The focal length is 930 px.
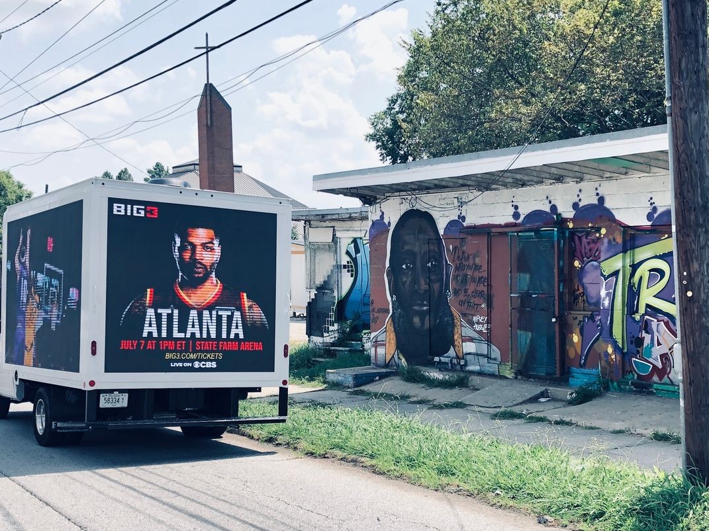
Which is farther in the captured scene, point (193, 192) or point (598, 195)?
point (598, 195)

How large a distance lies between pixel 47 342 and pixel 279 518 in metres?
5.43

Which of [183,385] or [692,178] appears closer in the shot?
[692,178]

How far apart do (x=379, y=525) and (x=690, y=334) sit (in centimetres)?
291

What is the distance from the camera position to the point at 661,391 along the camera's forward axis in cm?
1323

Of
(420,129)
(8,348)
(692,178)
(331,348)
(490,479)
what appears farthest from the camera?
(420,129)

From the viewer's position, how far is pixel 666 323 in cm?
1313

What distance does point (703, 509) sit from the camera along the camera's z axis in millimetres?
6719

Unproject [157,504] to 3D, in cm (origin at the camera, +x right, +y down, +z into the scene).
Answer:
(-177, 216, 829)

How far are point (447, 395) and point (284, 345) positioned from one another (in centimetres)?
437

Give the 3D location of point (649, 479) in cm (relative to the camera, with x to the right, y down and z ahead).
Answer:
(255, 184, 774)

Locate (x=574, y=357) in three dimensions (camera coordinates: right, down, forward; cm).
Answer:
(356, 148, 1472)

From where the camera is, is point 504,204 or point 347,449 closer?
point 347,449

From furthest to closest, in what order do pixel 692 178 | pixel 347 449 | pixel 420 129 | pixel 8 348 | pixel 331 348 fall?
1. pixel 420 129
2. pixel 331 348
3. pixel 8 348
4. pixel 347 449
5. pixel 692 178

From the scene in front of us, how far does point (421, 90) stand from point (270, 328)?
2641cm

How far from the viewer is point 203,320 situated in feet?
36.9

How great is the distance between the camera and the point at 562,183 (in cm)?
1492

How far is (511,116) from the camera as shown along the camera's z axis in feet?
103

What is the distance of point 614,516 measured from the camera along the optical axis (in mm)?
7077

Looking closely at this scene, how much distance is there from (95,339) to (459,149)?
24.9m

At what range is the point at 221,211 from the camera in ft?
37.3

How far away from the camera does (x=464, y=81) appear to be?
33403 millimetres

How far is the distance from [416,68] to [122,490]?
31.0 m
